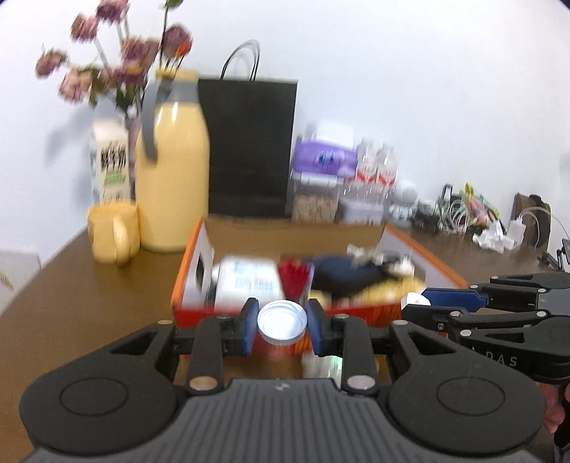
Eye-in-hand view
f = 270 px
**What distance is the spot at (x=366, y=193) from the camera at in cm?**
69.5 centimetres

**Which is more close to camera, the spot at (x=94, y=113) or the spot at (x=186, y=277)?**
The spot at (x=186, y=277)

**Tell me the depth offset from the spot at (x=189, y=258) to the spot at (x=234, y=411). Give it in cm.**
-23.6 centimetres

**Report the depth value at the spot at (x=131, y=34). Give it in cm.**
47.1 centimetres

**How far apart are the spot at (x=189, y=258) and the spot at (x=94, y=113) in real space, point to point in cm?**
58.6 centimetres

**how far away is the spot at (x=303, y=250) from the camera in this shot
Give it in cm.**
45.7 centimetres

